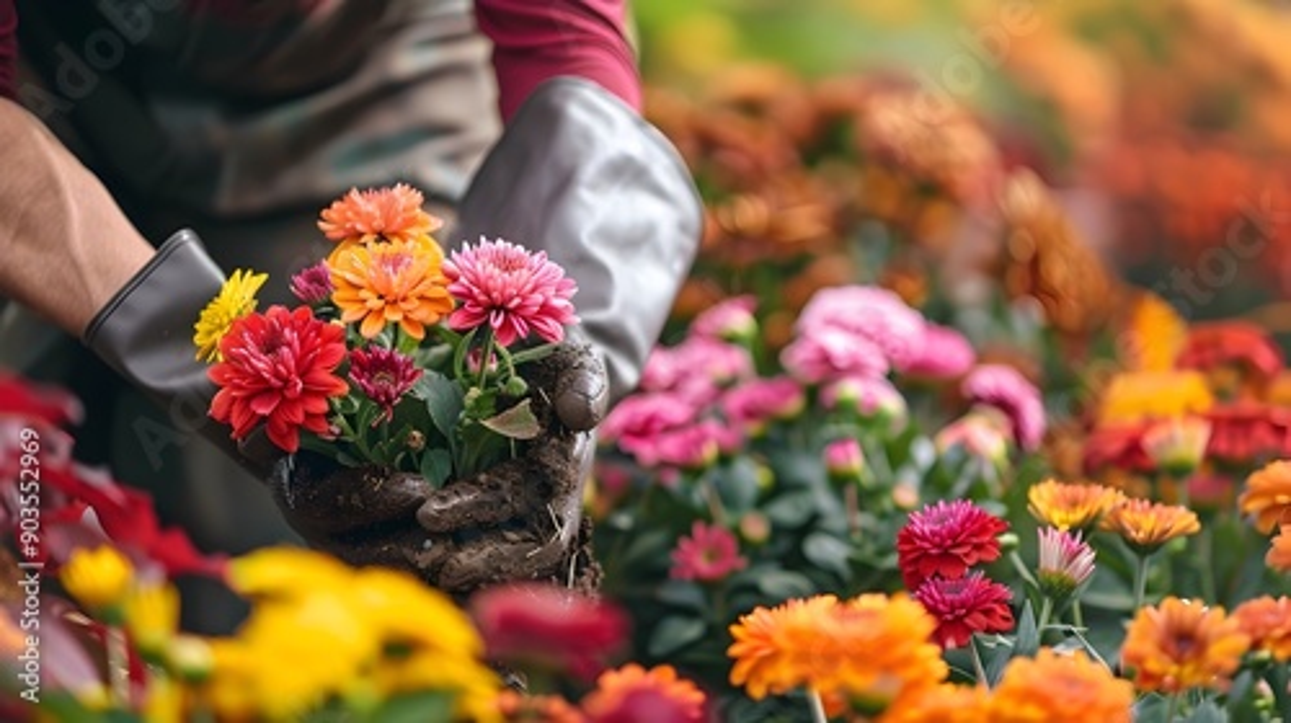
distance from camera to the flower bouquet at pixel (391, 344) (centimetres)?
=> 167.0 cm
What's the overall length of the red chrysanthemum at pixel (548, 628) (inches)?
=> 2.5 in
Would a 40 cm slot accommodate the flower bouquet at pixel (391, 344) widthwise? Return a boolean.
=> true
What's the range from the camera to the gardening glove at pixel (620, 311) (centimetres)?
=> 181.6 cm
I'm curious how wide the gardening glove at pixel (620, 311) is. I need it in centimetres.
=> 13.1 cm
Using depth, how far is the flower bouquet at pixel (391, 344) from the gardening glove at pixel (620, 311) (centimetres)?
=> 19.1 cm
